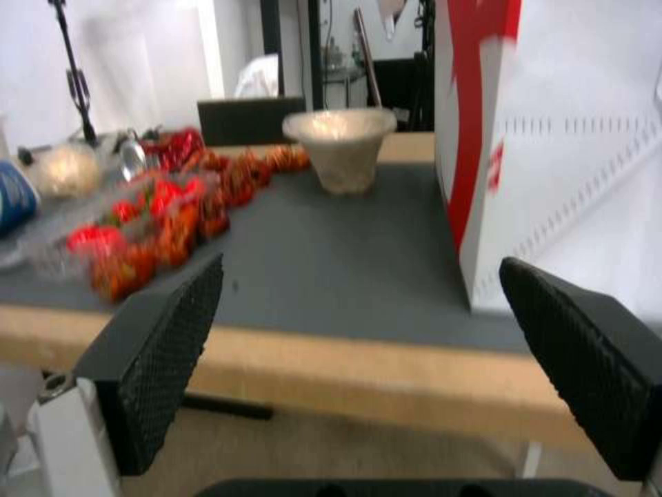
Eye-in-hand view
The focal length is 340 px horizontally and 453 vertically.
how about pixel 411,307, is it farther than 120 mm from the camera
Yes
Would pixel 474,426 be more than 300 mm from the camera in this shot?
No
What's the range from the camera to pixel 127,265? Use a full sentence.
Pixel 127,265 lies at roughly 280 mm from the camera.
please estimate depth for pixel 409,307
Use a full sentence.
From the viewpoint of this photo, pixel 409,307 is 238 mm away.
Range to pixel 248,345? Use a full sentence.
Pixel 248,345 sits 217 mm from the camera.
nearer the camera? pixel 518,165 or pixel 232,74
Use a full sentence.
Checking pixel 518,165 against pixel 232,74, the one with less depth is pixel 518,165.
